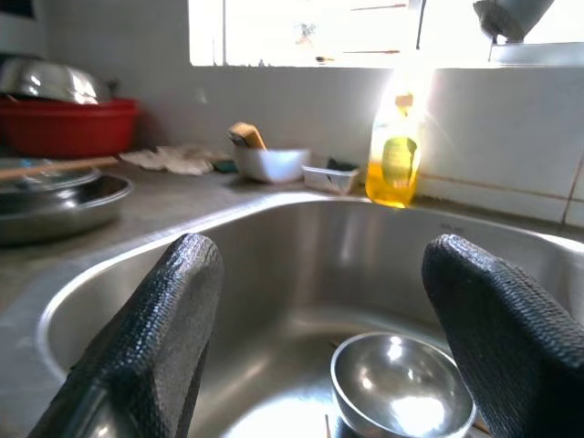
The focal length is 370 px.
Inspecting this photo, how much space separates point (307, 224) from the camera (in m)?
0.507

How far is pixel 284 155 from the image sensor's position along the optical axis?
22.03 inches

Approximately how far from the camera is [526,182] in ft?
1.551

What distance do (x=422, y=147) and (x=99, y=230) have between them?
43.4 cm

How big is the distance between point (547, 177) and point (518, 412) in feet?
1.606

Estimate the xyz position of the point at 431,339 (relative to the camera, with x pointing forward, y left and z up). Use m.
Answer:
(0.488, -0.183, -0.169)

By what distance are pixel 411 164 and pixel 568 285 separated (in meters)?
0.221

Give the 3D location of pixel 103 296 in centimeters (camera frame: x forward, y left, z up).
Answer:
(29.0, 15.1, -6.6)

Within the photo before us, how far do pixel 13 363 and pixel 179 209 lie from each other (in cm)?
27.1

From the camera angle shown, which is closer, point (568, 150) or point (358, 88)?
point (568, 150)

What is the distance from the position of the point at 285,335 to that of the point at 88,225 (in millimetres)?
290

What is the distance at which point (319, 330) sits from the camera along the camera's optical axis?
1.726 ft

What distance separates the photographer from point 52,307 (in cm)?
23.6

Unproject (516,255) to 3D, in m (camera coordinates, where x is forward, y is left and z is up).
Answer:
(0.434, -0.264, -0.050)

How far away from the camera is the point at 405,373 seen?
41.2 centimetres

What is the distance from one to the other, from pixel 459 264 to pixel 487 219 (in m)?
0.438

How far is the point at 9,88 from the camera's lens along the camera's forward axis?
2.231 feet

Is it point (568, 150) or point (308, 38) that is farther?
point (308, 38)

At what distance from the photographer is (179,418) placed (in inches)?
2.64

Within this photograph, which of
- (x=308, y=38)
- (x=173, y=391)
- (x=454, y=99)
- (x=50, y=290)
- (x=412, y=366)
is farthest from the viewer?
(x=308, y=38)

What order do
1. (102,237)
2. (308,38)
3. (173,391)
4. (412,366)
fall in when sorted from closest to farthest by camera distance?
(173,391) < (102,237) < (412,366) < (308,38)

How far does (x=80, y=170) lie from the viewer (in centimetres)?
40.7
